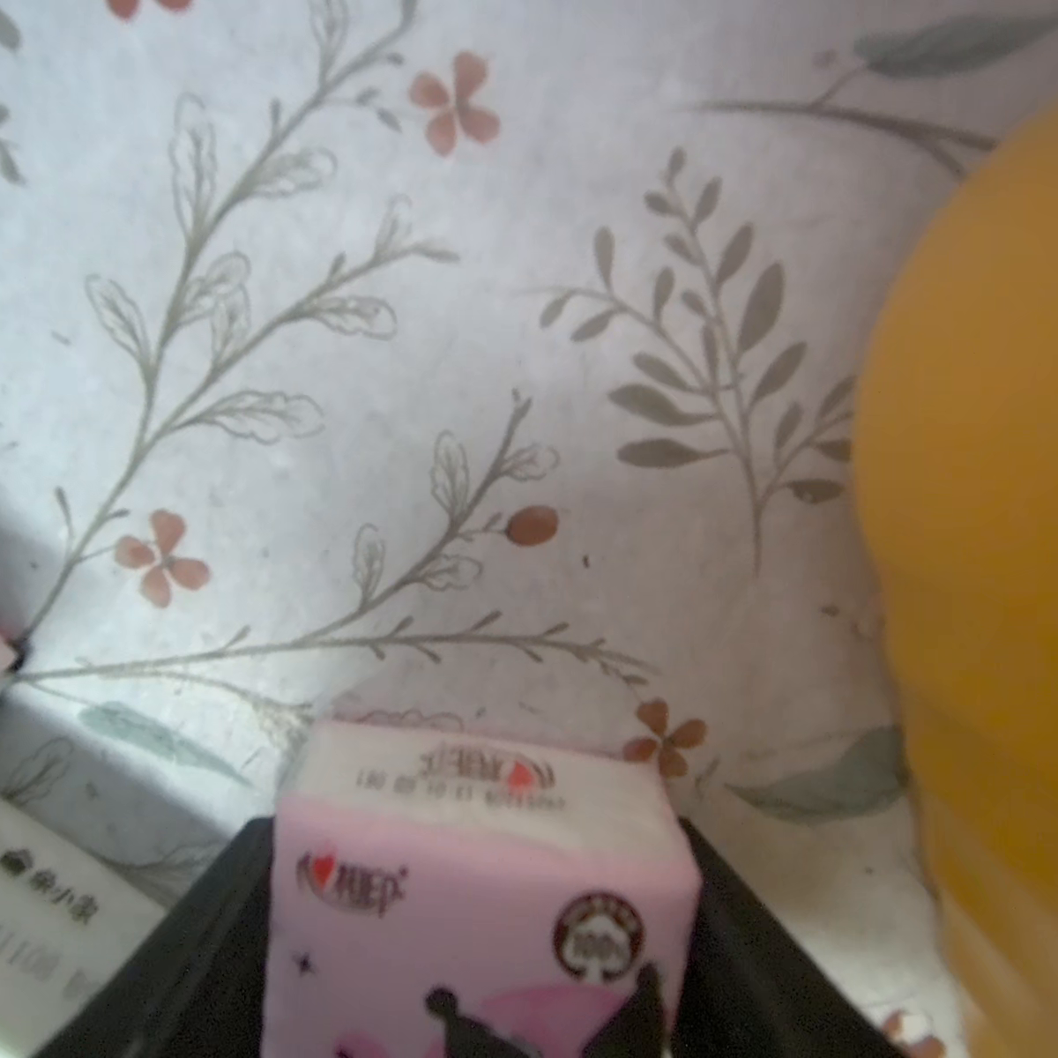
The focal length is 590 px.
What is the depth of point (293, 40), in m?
0.08
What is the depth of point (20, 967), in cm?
8.4
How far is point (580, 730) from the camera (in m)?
0.10
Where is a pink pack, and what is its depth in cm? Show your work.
Position in the image: (487, 883)
Edges: (272, 888), (694, 912)
Span in the image = √((694 − 272)² + (912 − 888)²) = 423 px
Physical span ≈ 5.3 cm
Distance from the camera = focal length × physical span ÷ span in the image = 590 × 5.3 ÷ 423 = 7.4 cm
